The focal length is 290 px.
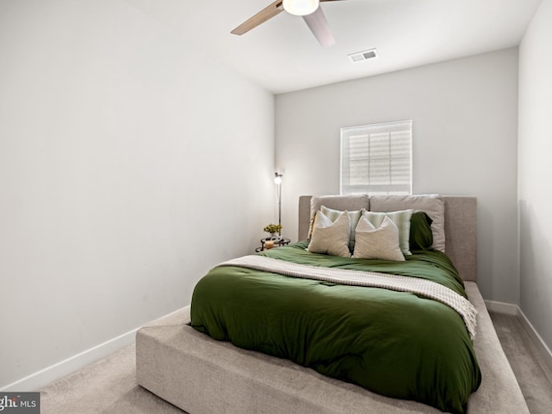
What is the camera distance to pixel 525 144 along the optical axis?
8.61 ft

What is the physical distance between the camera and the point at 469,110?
10.0ft

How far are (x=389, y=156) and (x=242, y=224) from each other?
200cm

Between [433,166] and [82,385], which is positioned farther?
[433,166]

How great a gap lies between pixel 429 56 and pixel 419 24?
686mm

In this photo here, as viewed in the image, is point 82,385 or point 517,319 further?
point 517,319

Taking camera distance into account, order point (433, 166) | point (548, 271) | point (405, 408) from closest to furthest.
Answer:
1. point (405, 408)
2. point (548, 271)
3. point (433, 166)

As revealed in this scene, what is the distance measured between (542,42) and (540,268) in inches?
69.0

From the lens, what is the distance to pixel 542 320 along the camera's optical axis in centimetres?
217

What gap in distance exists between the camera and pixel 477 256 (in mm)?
3023

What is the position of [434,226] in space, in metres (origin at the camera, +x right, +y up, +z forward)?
(1.53, -0.19, 2.75)

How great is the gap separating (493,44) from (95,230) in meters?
3.94

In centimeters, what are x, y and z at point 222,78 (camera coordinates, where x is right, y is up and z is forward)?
(-61, 147, 332)

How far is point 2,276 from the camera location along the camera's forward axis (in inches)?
67.8

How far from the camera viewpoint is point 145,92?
2485 millimetres

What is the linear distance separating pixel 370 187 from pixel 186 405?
2962mm

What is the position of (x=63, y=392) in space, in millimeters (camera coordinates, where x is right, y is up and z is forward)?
(-1307, -1141, 1819)

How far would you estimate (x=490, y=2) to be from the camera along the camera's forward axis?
2.20 metres

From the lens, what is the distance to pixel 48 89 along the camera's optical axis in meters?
1.90

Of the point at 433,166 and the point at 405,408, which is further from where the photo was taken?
the point at 433,166

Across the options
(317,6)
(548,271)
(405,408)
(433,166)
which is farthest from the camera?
(433,166)

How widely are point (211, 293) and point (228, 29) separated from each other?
2.31 meters

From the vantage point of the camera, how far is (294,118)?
13.6ft
